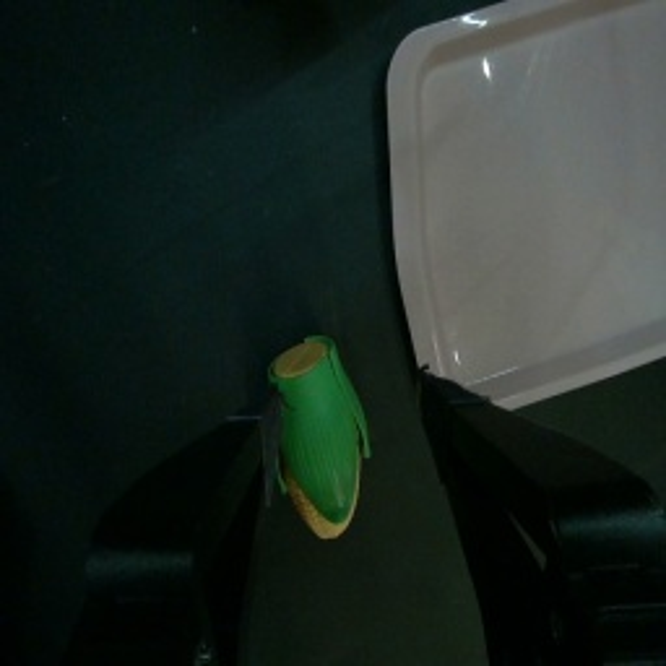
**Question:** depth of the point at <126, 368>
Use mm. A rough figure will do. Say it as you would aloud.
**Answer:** Two hundred millimetres.

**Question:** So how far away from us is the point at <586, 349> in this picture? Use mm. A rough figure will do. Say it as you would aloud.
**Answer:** Two hundred twenty-two millimetres.

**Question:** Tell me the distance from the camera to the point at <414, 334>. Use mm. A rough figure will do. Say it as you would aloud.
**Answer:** Two hundred eight millimetres.

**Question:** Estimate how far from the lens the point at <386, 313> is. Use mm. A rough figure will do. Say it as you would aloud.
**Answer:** Two hundred eight millimetres.

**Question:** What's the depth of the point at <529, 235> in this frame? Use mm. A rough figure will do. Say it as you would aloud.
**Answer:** Two hundred seven millimetres.

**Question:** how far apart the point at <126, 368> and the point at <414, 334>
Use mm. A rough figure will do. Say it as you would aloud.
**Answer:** One hundred forty-four millimetres.

